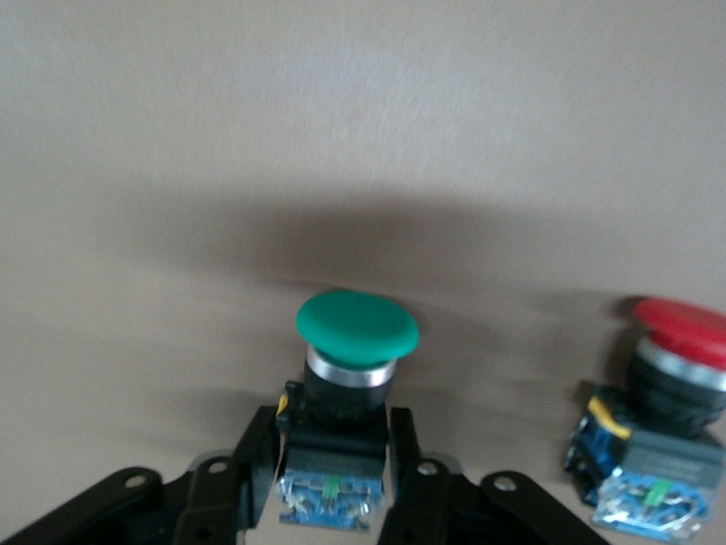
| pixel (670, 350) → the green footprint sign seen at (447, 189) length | No green footprint sign visible. |
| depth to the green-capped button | 13.5 centimetres. |
